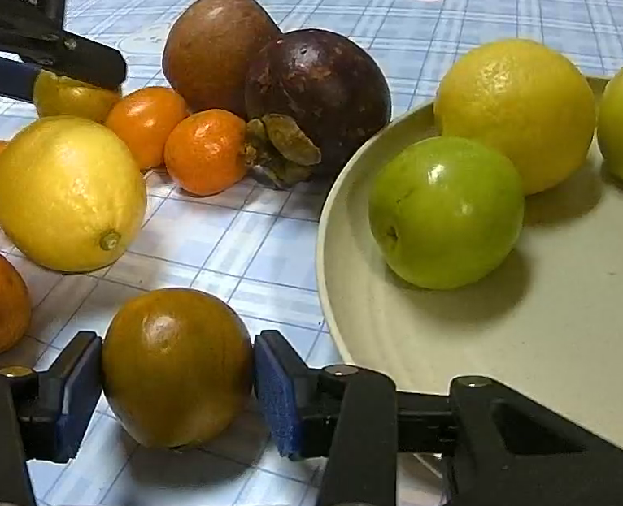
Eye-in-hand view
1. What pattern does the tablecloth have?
checked, with crossing lines
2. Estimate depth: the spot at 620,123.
201 mm.
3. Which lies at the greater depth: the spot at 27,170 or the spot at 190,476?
The spot at 27,170.
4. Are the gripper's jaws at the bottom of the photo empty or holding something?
holding a round fruit
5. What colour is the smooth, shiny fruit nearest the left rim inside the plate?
green
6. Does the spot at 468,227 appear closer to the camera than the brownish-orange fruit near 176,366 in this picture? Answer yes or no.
No.
